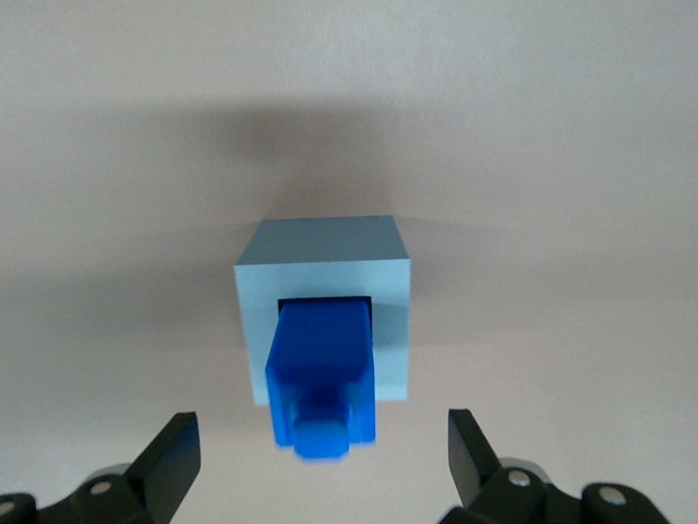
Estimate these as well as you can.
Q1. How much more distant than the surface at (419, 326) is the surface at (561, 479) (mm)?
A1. 68 mm

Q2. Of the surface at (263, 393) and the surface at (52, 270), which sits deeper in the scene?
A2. The surface at (52, 270)

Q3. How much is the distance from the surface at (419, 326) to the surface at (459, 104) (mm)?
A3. 163 mm

